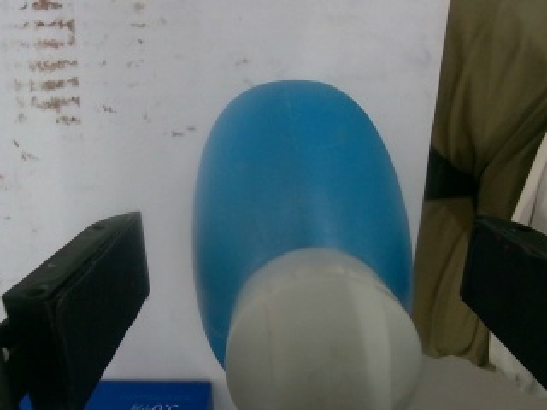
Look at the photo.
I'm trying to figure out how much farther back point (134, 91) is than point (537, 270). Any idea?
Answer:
6.1 inches
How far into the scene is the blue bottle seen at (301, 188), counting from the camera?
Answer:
2.9 inches
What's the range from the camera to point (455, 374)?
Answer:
40.3 inches
